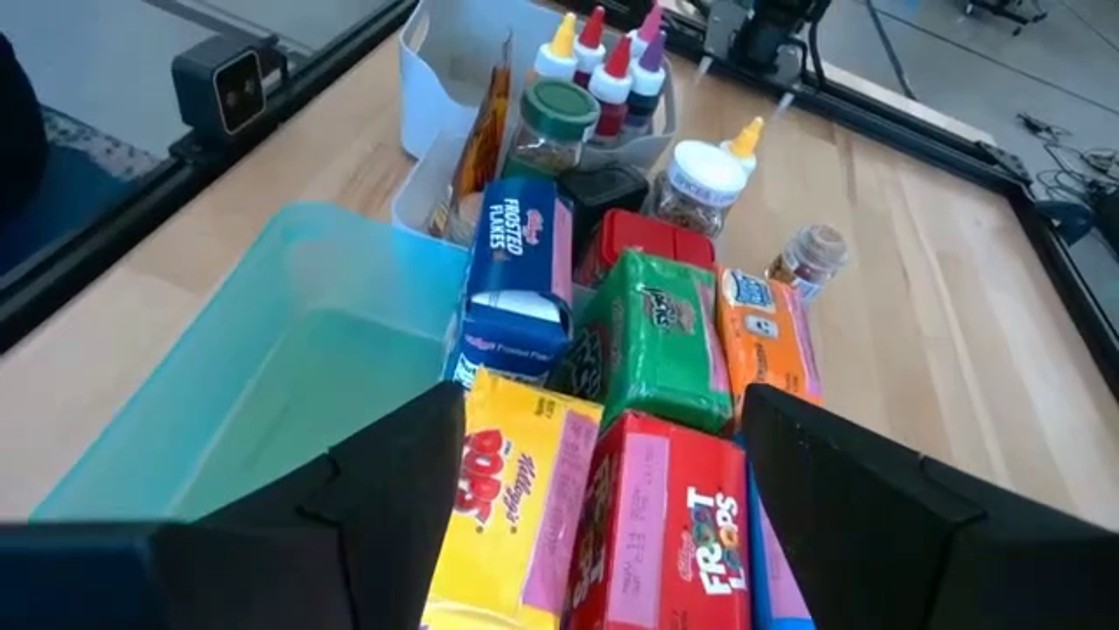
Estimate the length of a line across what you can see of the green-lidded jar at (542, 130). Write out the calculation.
Physical size ≈ 3.9 cm
Opposite edges: (518, 124), (584, 141)
Apparent size = √((584 - 518)² + (141 - 124)²) = 68 px
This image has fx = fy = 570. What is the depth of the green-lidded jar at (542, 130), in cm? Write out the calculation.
Depth = focal length × physical size / apparent size = 570 × 3.9 / 68 = 32.7 cm
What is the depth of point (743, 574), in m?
0.156
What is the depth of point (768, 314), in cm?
22.4
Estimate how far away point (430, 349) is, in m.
0.319
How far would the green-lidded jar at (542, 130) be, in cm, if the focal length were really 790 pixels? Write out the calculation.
Depth = focal length × physical size / apparent size = 790 × 3.9 / 68 = 45.3 cm
